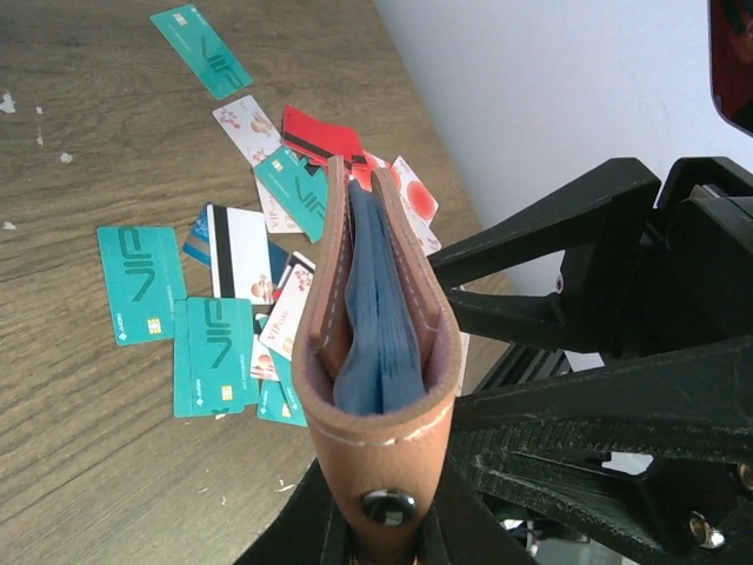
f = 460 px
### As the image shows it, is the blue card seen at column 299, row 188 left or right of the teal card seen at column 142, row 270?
Right.

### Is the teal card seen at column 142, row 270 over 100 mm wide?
No.

